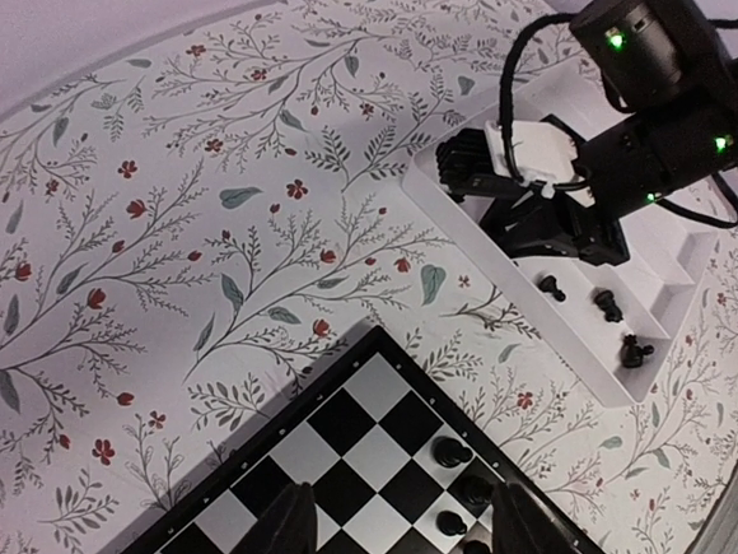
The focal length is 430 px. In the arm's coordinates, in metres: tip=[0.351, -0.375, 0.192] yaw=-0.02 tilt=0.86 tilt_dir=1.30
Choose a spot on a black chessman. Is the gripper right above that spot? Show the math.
Black chessman: at (603, 299)
Where the gripper would land: (328, 468)
Error right in the picture ≈ 0.228 m
Error up in the picture ≈ 0.131 m
Picture right, in the arm's axes = (cos(yaw), sin(yaw)) = (cos(-0.02), sin(-0.02)) = (1.000, -0.020)
Picture up, in the arm's axes = (-sin(yaw), cos(yaw)) = (0.020, 1.000)
Move = error right × picture right + error up × picture up = 0.228 × (1.000, -0.020) + 0.131 × (0.020, 1.000) = (0.231, 0.126) m
New position = tip + move = (0.351, -0.375) + (0.231, 0.126) = (0.582, -0.249) m
Length of the move = √(0.231² + 0.126²) = 0.263 m
Lined up (within 0.02 m)? 0.263 ≥ 0.02, so no
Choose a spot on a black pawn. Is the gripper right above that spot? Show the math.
Black pawn: at (451, 455)
Where the gripper would land: (328, 468)
Error right in the picture ≈ 0.077 m
Error up in the picture ≈ 0.009 m
Picture right, in the arm's axes = (cos(yaw), sin(yaw)) = (cos(-0.02), sin(-0.02)) = (1.000, -0.020)
Picture up, in the arm's axes = (-sin(yaw), cos(yaw)) = (0.020, 1.000)
Move = error right × picture right + error up × picture up = 0.077 × (1.000, -0.020) + 0.009 × (0.020, 1.000) = (0.077, 0.007) m
New position = tip + move = (0.351, -0.375) + (0.077, 0.007) = (0.428, -0.368) m
Length of the move = √(0.077² + 0.007²) = 0.077 m
Lined up (within 0.02 m)? 0.077 ≥ 0.02, so no
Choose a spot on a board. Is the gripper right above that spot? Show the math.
Board: at (358, 436)
Where the gripper would land: (328, 468)
Error right in the picture ≈ 0.018 m
Error up in the picture ≈ 0.020 m
Picture right, in the arm's axes = (cos(yaw), sin(yaw)) = (cos(-0.02), sin(-0.02)) = (1.000, -0.020)
Picture up, in the arm's axes = (-sin(yaw), cos(yaw)) = (0.020, 1.000)
Move = error right × picture right + error up × picture up = 0.018 × (1.000, -0.020) + 0.020 × (0.020, 1.000) = (0.018, 0.020) m
New position = tip + move = (0.351, -0.375) + (0.018, 0.020) = (0.369, -0.355) m
Length of the move = √(0.018² + 0.020²) = 0.027 m
Lined up (within 0.02 m)? 0.027 ≥ 0.02, so no
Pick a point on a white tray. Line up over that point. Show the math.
White tray: at (654, 287)
Where the gripper would land: (328, 468)
Error right in the picture ≈ 0.307 m
Error up in the picture ≈ 0.152 m
Picture right, in the arm's axes = (cos(yaw), sin(yaw)) = (cos(-0.02), sin(-0.02)) = (1.000, -0.020)
Picture up, in the arm's axes = (-sin(yaw), cos(yaw)) = (0.020, 1.000)
Move = error right × picture right + error up × picture up = 0.307 × (1.000, -0.020) + 0.152 × (0.020, 1.000) = (0.310, 0.146) m
New position = tip + move = (0.351, -0.375) + (0.310, 0.146) = (0.661, -0.229) m
Length of the move = √(0.310² + 0.146²) = 0.343 m
Lined up before the move (within 0.02 m)? 0.343 ≥ 0.02, so no
